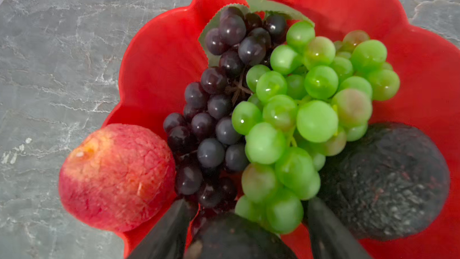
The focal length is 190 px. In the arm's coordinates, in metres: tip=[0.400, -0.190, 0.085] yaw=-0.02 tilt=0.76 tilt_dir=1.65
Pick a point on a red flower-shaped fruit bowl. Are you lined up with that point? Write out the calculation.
Red flower-shaped fruit bowl: pixel (441, 102)
Going straight down, the gripper lands at: (240, 212)
Error right in the picture ≈ 0.130 m
Error up in the picture ≈ 0.058 m
Picture right, in the arm's axes = (cos(yaw), sin(yaw)) = (cos(-0.02), sin(-0.02)) = (1.000, -0.020)
Picture up, in the arm's axes = (-sin(yaw), cos(yaw)) = (0.020, 1.000)
Move = error right * picture right + error up * picture up = 0.130 * (1.000, -0.020) + 0.058 * (0.020, 1.000) = (0.131, 0.055) m
New position = tip + move = (0.400, -0.190) + (0.131, 0.055) = (0.531, -0.135) m
Length of the move = sqrt(0.131^2 + 0.055^2) = 0.142 m
Lined up (within 0.02 m)? 0.142 >= 0.02, so no
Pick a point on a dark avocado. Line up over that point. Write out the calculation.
Dark avocado: pixel (386, 180)
Going straight down, the gripper lands at: (240, 212)
Error right in the picture ≈ 0.075 m
Error up in the picture ≈ 0.014 m
Picture right, in the arm's axes = (cos(yaw), sin(yaw)) = (cos(-0.02), sin(-0.02)) = (1.000, -0.020)
Picture up, in the arm's axes = (-sin(yaw), cos(yaw)) = (0.020, 1.000)
Move = error right * picture right + error up * picture up = 0.075 * (1.000, -0.020) + 0.014 * (0.020, 1.000) = (0.075, 0.013) m
New position = tip + move = (0.400, -0.190) + (0.075, 0.013) = (0.475, -0.177) m
Length of the move = sqrt(0.075^2 + 0.013^2) = 0.076 m
Lined up already (within 0.02 m)? 0.076 >= 0.02, so no
